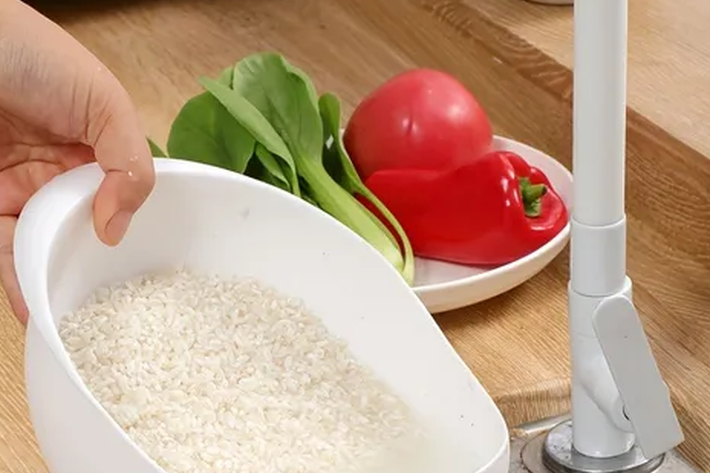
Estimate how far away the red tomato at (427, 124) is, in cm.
143.3
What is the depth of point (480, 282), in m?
1.384
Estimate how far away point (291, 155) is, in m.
1.399
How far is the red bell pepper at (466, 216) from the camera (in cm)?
139.6
